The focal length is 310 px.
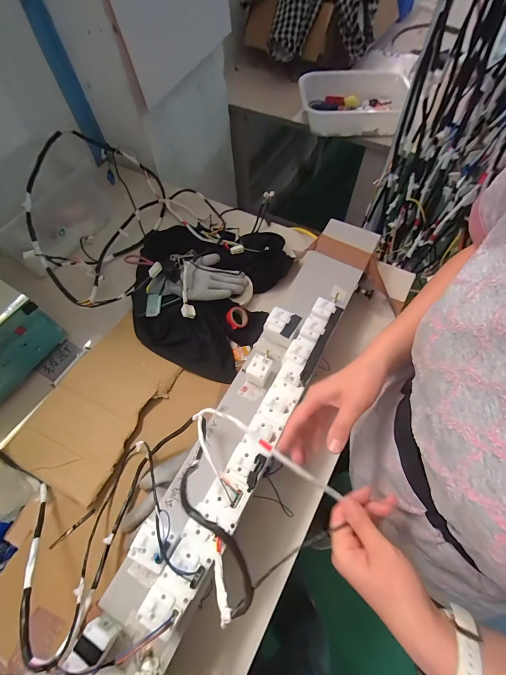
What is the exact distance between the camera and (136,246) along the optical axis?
30.20 inches

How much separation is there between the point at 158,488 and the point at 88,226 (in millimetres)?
640

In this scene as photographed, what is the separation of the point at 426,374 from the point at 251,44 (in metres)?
1.467

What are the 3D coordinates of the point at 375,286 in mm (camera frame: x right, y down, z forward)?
(251, -98, 641)

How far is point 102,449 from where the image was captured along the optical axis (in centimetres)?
49.1

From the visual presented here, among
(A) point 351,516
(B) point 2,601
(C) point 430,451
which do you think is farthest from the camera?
(B) point 2,601

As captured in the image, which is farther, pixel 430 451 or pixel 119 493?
pixel 119 493

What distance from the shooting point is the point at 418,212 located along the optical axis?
2.348 ft

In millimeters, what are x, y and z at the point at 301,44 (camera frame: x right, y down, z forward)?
(164, -979, 1132)

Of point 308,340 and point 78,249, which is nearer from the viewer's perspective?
point 308,340

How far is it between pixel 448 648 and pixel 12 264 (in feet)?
3.103

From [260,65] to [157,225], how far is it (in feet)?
3.007

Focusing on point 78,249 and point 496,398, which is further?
point 78,249

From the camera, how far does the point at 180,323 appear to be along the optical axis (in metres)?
0.621

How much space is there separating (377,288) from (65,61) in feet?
2.842

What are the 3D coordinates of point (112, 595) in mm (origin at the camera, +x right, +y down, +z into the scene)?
(-178, 328, 356)

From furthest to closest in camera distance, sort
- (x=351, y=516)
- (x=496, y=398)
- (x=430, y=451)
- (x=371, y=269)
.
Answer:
(x=371, y=269) > (x=351, y=516) > (x=430, y=451) > (x=496, y=398)

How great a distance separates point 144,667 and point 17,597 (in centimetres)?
23.7

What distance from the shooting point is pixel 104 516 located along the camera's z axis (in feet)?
1.448

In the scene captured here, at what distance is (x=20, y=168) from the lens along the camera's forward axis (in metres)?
0.773

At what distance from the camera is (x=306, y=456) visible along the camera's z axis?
14.64 inches

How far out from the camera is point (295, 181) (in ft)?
7.886

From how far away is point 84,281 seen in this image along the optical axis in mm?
721
